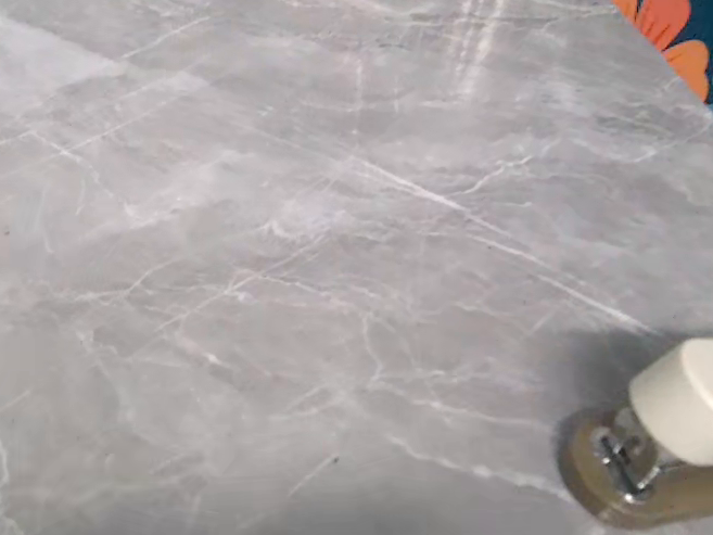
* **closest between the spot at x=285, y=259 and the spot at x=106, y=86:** the spot at x=285, y=259
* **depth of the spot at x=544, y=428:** 8.6 inches
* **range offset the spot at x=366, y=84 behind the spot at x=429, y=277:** 2.3 inches
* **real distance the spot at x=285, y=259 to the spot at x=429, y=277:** 1.8 inches
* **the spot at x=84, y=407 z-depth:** 7.4 inches
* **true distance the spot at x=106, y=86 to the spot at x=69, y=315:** 4.2 inches
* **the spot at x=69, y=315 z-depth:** 8.1 inches
